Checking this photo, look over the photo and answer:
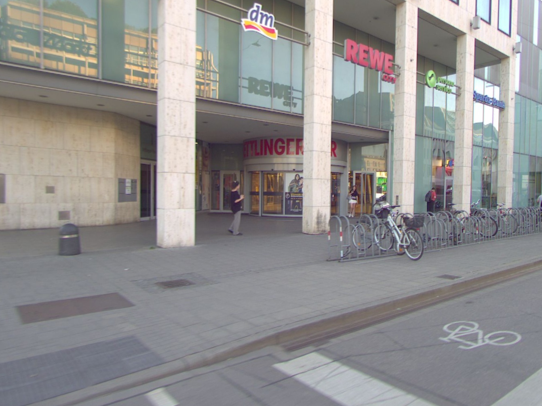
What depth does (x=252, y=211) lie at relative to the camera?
80.8ft

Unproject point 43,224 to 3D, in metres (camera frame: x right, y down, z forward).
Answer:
(-7.73, 0.71, 14.21)

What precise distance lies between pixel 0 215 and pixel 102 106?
4.78 m

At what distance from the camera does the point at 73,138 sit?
14745 mm

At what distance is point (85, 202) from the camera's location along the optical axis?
15062mm

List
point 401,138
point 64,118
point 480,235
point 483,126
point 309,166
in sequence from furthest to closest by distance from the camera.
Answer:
point 483,126, point 401,138, point 64,118, point 309,166, point 480,235

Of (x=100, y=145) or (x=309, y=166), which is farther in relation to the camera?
(x=100, y=145)

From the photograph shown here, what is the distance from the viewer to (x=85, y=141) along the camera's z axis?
1502 cm

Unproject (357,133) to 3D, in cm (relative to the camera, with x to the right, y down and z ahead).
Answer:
(443, -342, 2023)

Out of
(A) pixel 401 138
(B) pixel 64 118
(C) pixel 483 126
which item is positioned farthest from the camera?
(C) pixel 483 126

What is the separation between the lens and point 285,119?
1728cm

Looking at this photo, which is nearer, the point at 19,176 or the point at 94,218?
the point at 19,176

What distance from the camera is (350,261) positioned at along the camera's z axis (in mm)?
8540

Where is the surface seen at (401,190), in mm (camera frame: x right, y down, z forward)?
(5491, -519, 16523)

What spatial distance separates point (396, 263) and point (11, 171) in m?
12.5

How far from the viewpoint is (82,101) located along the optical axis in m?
14.0

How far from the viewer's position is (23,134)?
13771mm

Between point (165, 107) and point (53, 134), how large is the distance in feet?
20.5

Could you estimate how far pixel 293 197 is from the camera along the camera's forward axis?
69.6 feet

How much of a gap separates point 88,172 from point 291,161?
31.7 feet

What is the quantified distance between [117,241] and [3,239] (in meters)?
3.03

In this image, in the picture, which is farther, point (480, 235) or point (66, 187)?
point (66, 187)

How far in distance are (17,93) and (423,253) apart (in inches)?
510
